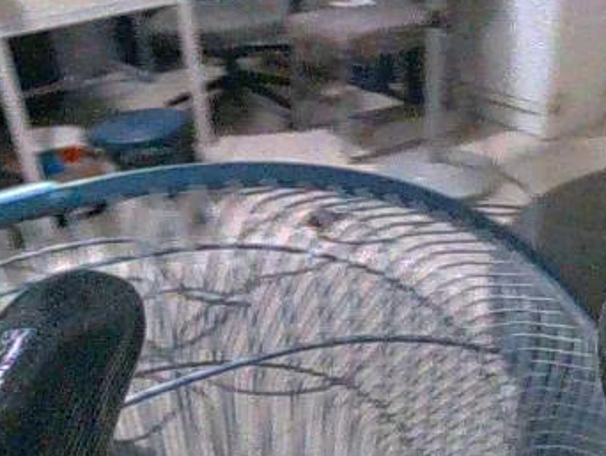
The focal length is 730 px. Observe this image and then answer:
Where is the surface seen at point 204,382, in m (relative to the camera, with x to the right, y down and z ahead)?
(-0.035, 0.056, 0.261)

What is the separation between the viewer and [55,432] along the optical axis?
7.2 centimetres

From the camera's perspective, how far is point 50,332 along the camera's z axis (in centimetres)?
7.9

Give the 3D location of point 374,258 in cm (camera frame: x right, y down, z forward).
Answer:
(2.6, 1.1, 26.0)

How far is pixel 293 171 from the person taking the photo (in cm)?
23.4

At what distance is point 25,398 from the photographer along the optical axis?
69mm

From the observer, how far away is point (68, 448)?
7.4 centimetres

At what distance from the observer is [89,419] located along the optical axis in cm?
7.9

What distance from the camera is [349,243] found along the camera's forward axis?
0.823 ft

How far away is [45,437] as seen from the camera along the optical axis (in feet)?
0.228

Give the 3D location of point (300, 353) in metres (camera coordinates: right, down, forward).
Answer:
(-0.001, 0.047, 0.268)

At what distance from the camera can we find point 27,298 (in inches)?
3.36
